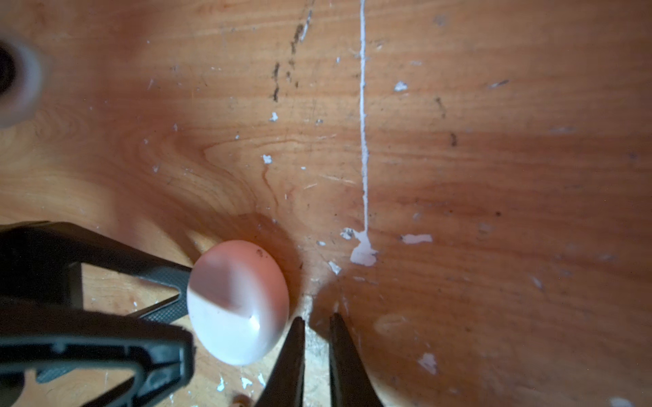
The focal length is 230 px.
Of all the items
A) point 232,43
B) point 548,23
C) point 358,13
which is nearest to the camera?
point 548,23

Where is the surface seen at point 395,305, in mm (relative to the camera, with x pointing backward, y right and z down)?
(-90, 30, 39)

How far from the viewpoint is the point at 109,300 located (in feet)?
0.54

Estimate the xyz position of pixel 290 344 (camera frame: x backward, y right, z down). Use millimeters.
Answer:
(-77, -10, 46)

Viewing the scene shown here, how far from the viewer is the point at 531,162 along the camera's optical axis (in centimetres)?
7.3

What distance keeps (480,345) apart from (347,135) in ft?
0.28

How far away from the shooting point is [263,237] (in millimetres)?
113

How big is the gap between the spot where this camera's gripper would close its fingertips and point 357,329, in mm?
16

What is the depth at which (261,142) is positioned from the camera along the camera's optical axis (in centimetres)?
11.1

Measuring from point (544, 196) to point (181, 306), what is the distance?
0.533ft

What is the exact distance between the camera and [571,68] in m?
0.07

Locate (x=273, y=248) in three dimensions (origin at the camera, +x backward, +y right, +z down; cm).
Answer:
(-11.1, -2.2, 2.3)

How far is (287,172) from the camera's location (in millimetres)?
106

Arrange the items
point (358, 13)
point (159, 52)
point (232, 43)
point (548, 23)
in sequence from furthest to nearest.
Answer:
point (159, 52), point (232, 43), point (358, 13), point (548, 23)

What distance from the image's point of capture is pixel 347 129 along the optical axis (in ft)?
0.31

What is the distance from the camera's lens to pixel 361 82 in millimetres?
93

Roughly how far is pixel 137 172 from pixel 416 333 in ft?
0.59

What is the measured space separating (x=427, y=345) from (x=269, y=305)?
0.205ft

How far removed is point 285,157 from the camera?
0.11 metres

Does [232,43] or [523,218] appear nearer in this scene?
[523,218]

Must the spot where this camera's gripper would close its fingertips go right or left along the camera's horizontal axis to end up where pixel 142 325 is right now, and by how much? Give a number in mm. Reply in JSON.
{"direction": "left", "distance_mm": 67}

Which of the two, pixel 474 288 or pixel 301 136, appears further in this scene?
pixel 301 136

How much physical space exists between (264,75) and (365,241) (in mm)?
86

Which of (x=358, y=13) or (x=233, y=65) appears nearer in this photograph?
(x=358, y=13)

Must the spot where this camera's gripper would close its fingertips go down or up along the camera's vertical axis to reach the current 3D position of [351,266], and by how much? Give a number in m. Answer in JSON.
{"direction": "up", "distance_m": 0.024}

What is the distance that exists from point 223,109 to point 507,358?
0.15 metres

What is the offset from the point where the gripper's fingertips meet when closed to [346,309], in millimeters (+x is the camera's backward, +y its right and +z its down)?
(-3, 11, -6)
